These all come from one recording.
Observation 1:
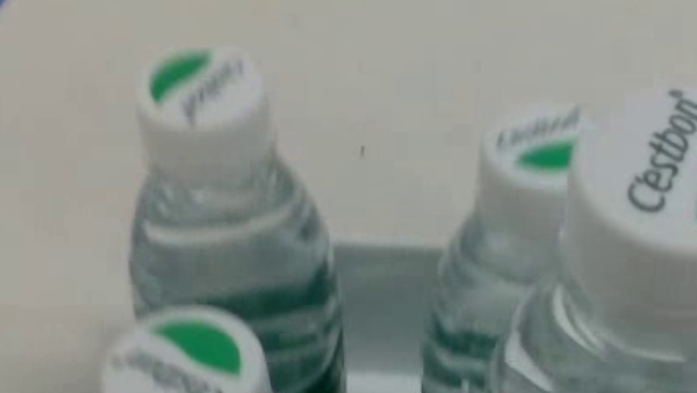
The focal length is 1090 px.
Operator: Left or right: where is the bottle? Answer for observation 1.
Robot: right
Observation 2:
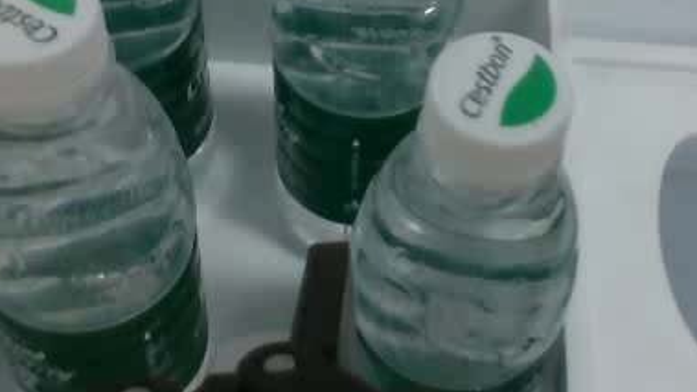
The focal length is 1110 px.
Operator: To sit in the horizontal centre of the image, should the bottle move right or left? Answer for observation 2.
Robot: right
